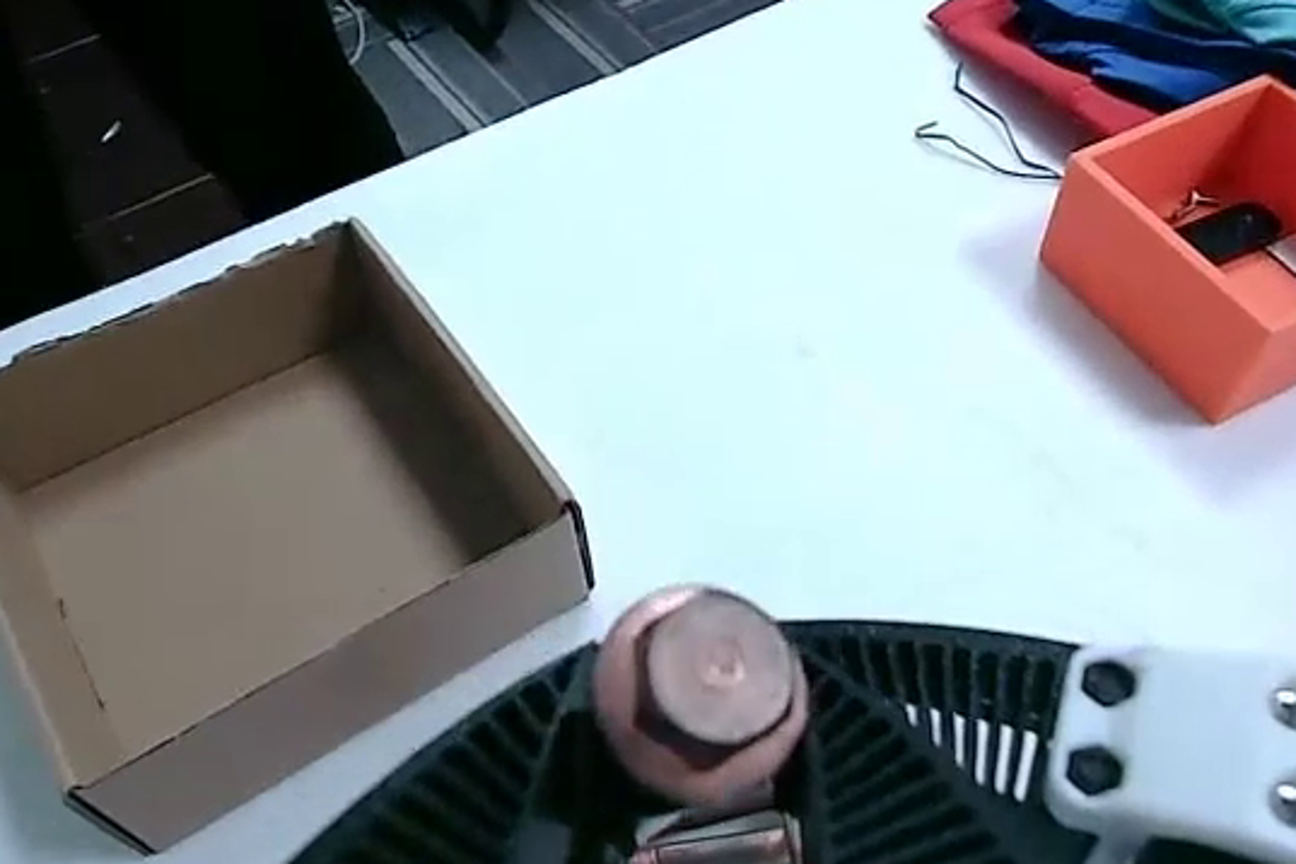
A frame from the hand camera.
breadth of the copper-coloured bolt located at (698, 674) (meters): 0.02
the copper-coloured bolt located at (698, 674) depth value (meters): 0.11
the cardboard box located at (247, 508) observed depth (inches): 15
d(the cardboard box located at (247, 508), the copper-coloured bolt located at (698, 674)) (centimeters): 30
